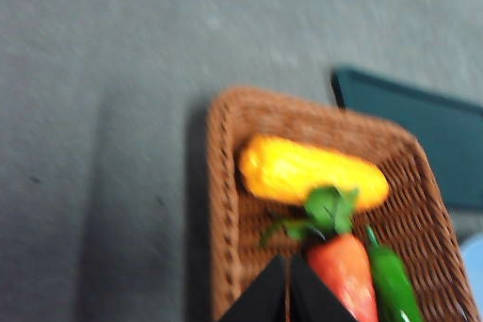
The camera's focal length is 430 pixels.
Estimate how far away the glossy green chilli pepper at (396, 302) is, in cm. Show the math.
Real size ≈ 2.7 cm
Edges: (379, 306), (415, 299)
Size in the image = sqrt((415 - 379)^2 + (306 - 299)^2) = 37 px
Distance from the camera = focal length * real size / size in the image = 430 * 2.7 / 37 = 31.4 cm
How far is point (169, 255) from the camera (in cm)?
28.3
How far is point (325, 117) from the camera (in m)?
0.331
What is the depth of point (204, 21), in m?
0.415
